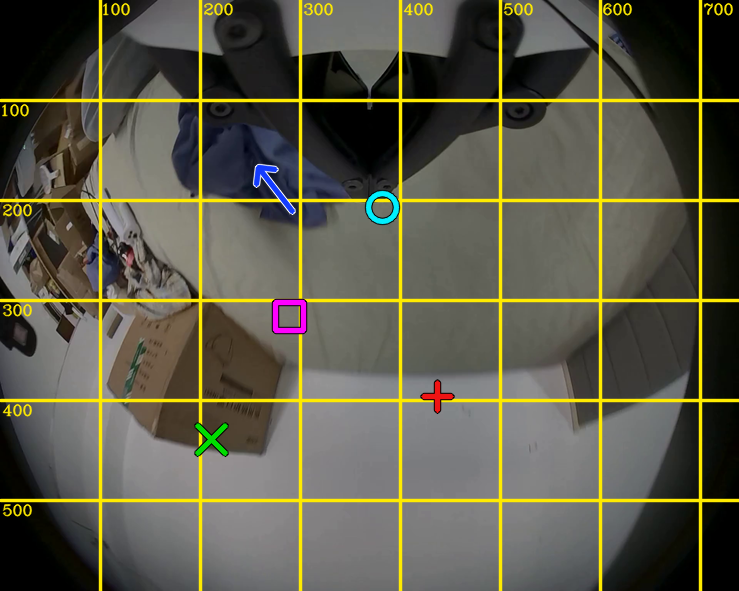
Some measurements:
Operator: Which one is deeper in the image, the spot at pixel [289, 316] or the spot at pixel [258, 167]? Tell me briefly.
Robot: The spot at pixel [289, 316] is the farther one.
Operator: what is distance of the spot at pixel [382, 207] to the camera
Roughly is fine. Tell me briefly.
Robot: It's roughly 31 centimetres from the lens.
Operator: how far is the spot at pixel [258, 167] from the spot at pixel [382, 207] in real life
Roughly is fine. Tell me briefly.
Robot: Estimated: 19 centimetres.
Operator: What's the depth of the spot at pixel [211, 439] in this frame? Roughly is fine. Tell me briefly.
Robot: Maybe 52 centimetres.
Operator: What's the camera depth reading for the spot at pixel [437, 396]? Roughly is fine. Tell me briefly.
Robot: 89 centimetres.
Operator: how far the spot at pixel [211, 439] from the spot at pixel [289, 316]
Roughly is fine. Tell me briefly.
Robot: Approximately 56 centimetres.
